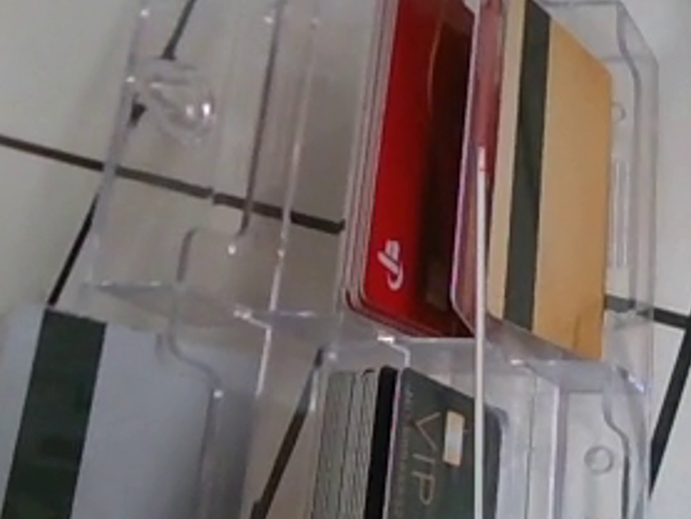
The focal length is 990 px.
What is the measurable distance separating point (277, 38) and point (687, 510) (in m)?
0.199

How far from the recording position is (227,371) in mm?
208

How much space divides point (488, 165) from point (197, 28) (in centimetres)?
16.2

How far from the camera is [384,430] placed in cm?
19.3

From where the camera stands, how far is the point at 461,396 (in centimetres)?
21.6

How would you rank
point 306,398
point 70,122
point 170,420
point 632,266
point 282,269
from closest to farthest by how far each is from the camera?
point 170,420 < point 632,266 < point 306,398 < point 282,269 < point 70,122

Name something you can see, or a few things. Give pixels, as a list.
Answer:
- thin pale card [478, 383]
- clear tray [185, 36]

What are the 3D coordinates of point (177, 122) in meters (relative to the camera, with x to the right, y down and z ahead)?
(-0.055, -0.046, 0.339)

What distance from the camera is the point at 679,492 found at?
0.775ft

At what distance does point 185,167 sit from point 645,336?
16.1 centimetres

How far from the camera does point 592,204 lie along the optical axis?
0.257 metres

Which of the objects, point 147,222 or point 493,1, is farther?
point 147,222

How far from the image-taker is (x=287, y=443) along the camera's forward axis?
0.925ft

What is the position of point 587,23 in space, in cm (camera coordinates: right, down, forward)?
(7.3, -7.1, 28.8)

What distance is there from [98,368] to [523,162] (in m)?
0.107

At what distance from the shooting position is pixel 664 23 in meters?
0.279

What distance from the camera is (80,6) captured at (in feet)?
1.230

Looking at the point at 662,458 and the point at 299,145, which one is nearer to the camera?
the point at 662,458
